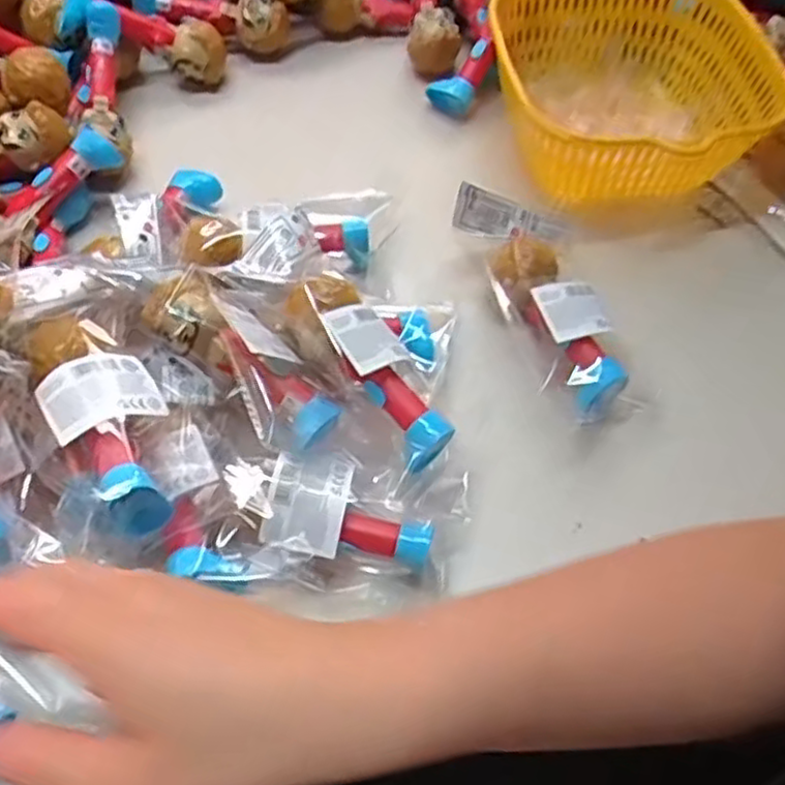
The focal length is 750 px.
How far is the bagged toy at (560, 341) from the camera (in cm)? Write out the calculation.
Endpoints: (510, 236), (623, 416)
True size ≈ 13.2 cm
Size in pixels = √((623 − 510)² + (416 − 236)²) = 213 px
Distance from the camera = focal length × true size / size in pixels = 750 × 13.2 / 213 = 46.5 cm
